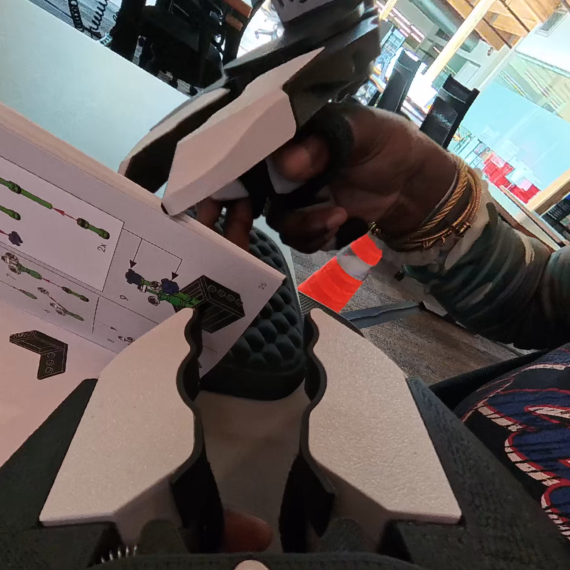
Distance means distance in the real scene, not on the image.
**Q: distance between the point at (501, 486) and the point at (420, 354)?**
2133 mm

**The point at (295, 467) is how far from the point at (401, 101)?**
3028 mm

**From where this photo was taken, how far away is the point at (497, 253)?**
269 mm

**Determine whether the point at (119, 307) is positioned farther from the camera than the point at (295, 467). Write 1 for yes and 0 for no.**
0

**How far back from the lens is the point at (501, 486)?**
65 mm

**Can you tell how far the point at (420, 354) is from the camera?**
2040 mm

